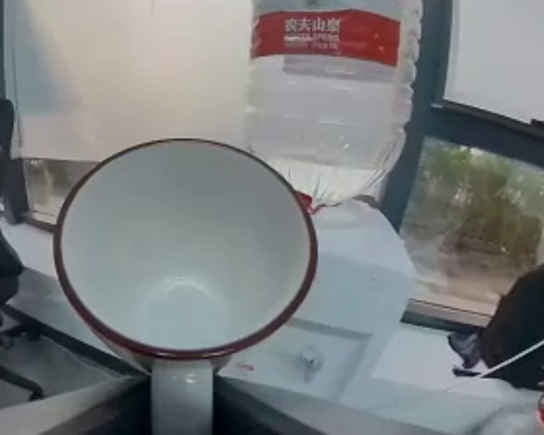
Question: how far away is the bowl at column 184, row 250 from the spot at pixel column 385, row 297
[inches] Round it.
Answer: I'd say 14 in.

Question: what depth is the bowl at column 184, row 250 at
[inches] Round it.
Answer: The bowl at column 184, row 250 sits about 4 in away.

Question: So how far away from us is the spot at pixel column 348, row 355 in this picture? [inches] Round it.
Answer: Close to 17 in.

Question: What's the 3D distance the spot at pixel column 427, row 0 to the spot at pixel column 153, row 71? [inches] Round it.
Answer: approx 35 in

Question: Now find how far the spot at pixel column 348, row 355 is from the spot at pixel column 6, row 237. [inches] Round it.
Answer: Roughly 61 in.

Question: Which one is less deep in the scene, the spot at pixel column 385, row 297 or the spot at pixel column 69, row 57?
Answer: It's the spot at pixel column 385, row 297.

